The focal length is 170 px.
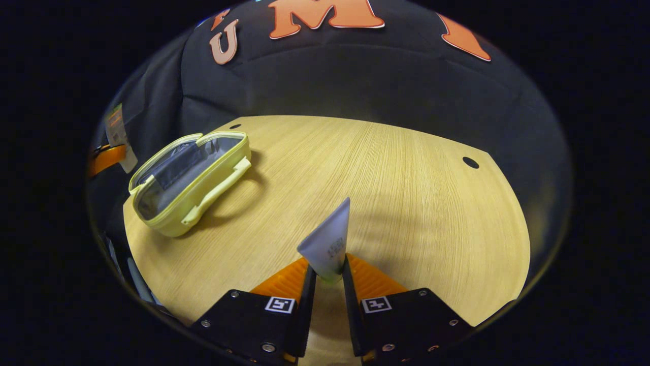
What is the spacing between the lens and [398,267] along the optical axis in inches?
6.48

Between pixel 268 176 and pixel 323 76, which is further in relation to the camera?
pixel 323 76

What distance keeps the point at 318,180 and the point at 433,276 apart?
252mm

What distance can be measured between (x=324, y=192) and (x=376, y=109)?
1.208 ft

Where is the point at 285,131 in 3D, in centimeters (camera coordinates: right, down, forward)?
(-12.7, -19.5, 46.3)

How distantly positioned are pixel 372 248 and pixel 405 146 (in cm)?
30.9

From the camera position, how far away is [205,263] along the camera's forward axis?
0.162 meters

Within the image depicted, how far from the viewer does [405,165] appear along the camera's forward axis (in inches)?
12.19

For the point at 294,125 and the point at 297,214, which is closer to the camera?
the point at 297,214

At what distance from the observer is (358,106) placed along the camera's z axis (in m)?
0.455

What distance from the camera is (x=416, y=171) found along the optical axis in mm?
297

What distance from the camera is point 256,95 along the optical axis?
1.756 feet

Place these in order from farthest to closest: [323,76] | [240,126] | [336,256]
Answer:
[240,126] > [323,76] > [336,256]

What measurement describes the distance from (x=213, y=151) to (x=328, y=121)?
372 millimetres

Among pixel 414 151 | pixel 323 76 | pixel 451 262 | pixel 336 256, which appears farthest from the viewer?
pixel 323 76

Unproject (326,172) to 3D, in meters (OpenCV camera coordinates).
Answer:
(-0.002, -0.033, 0.306)

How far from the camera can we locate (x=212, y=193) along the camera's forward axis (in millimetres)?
183

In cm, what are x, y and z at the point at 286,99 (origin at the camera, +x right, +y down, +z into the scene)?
(-15.5, -37.3, 52.0)

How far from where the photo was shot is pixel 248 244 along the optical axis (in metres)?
0.193

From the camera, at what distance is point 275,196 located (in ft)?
0.866

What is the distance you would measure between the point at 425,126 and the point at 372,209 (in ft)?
1.261

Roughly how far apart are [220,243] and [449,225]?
0.349 metres

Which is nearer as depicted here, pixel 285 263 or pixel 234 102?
pixel 285 263
